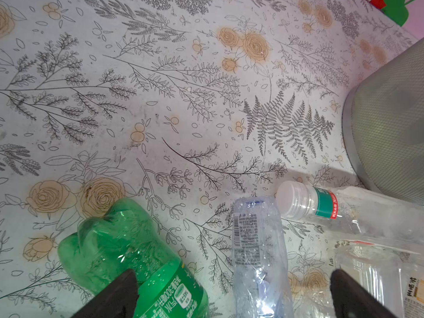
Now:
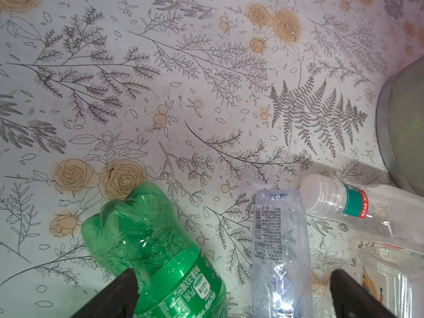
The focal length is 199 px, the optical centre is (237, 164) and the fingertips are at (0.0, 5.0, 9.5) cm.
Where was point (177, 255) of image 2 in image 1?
[158, 269]
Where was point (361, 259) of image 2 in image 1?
[338, 258]
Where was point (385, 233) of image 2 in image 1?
[354, 231]
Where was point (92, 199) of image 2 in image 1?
[69, 219]
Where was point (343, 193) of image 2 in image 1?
[315, 196]
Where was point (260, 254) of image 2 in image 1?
[239, 260]
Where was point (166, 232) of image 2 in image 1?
[147, 247]
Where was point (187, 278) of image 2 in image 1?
[168, 289]
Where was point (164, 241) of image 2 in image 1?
[145, 256]
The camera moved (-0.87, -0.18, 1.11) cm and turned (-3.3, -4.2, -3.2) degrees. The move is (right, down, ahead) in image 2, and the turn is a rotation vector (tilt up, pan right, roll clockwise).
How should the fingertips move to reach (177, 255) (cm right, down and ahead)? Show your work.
In image 1: (158, 269)
Lens distortion: small
With the camera's turn undone = (158, 269) rotated by (3.3, 4.2, 3.2) degrees = (171, 248)
Shift in y = 248 - 255 = -7 px, too small to triangulate
Depth by eye ≈ 14.3 cm
Right of the camera ≈ -4.3 cm
Down from the camera ≈ 6.1 cm
From the fingertips = (right, down, depth) - fingertips = (-4.3, 6.1, 14.3) - (0.0, 5.0, 9.5) = (-4.3, 1.1, 4.8) cm
Between the fingers? no
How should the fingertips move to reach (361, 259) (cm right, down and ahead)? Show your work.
In image 1: (338, 258)
Lens distortion: small
With the camera's turn undone = (338, 258) rotated by (3.3, 4.2, 3.2) degrees = (349, 254)
Shift in x = 349 - 361 = -12 px
Pixels from centre = 349 - 237 = 112 px
Depth = (focal length · move right - pixels from centre · move ahead) / shift = (199 · (-0.87) - 112 · 1.11) / (-12) = (-173.13 - 124.32) / (-12) = -297.45 / (-12) = 24.8 cm
Right of the camera ≈ 15.6 cm
Down from the camera ≈ 11.1 cm
From the fingertips = (right, down, depth) - fingertips = (15.6, 11.1, 24.8) - (0.0, 5.0, 9.5) = (15.6, 6.1, 15.3) cm
Between the fingers? no
